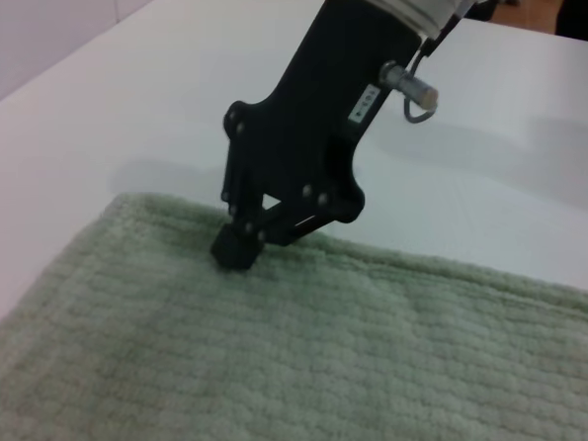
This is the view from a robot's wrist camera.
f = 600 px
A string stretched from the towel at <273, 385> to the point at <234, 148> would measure 11.2 cm.
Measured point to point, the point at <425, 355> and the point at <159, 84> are 31.1 cm apart.
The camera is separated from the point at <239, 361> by 26.7 cm.
